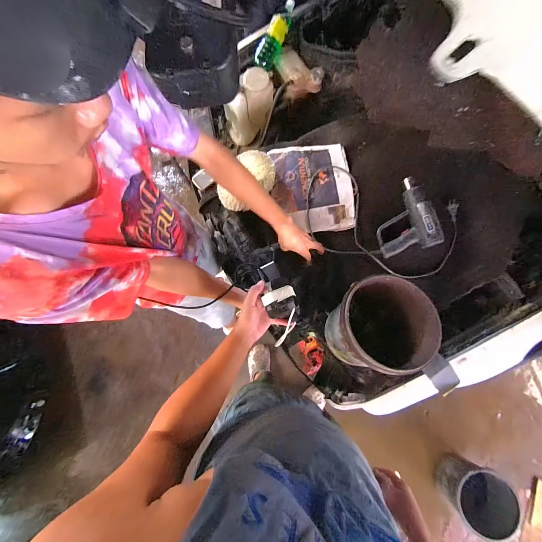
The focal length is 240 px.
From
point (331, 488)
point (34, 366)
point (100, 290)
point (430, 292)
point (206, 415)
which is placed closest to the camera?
point (331, 488)

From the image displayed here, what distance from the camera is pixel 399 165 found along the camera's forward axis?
828 millimetres

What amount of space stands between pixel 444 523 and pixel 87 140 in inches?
74.80

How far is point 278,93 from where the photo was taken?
1.090 meters

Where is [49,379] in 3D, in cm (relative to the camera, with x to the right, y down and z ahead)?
(-117.7, 57.8, 130.4)

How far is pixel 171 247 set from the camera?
57.2 cm

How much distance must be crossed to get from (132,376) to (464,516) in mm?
1765

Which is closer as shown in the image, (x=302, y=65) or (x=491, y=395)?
(x=302, y=65)

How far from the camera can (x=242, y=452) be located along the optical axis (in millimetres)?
303

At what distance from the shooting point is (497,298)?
29.25 inches

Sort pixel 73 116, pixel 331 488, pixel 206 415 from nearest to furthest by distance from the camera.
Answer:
pixel 73 116 → pixel 331 488 → pixel 206 415

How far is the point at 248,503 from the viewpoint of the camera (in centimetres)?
23.4

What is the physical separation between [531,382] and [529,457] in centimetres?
37.4

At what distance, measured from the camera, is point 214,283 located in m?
0.605

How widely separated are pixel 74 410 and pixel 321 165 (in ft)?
5.978

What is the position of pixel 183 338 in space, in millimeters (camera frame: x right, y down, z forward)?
(-541, 414, 1512)

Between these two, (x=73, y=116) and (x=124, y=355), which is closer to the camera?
(x=73, y=116)

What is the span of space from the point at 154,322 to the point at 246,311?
1206 mm

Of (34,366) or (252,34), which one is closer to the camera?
(252,34)

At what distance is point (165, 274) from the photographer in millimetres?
544

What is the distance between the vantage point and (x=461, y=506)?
3.442 feet

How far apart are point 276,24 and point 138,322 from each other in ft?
5.380

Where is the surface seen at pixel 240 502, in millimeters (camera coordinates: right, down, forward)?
(-29, 220, 232)
